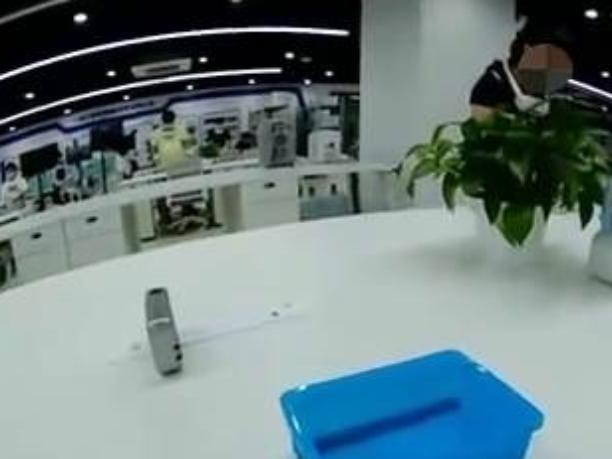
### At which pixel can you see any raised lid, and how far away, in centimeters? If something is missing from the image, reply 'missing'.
missing

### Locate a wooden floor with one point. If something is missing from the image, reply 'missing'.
missing

